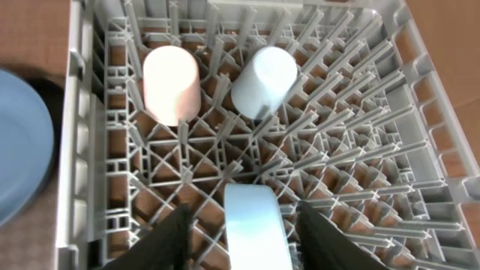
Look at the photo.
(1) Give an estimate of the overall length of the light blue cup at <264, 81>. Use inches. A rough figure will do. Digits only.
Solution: 4
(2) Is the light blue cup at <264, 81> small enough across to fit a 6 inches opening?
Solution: yes
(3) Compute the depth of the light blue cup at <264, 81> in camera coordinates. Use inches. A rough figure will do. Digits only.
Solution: 12
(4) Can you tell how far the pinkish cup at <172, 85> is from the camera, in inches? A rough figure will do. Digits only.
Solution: 10
